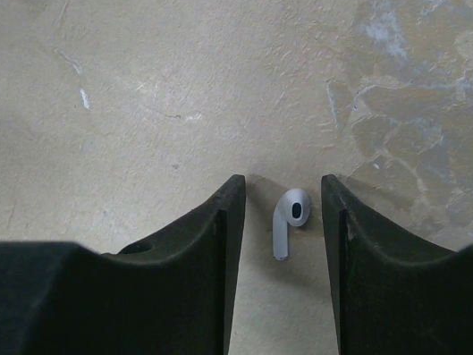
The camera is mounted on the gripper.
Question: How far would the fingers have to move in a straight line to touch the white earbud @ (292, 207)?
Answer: 13 mm

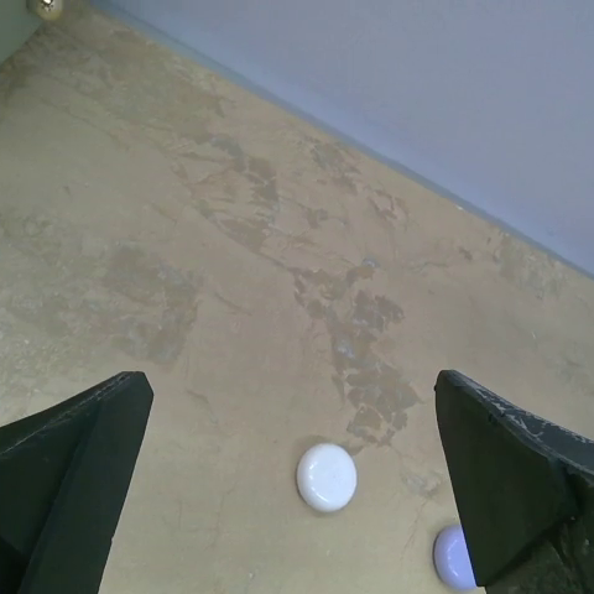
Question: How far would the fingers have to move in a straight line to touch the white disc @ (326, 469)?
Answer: 236 mm

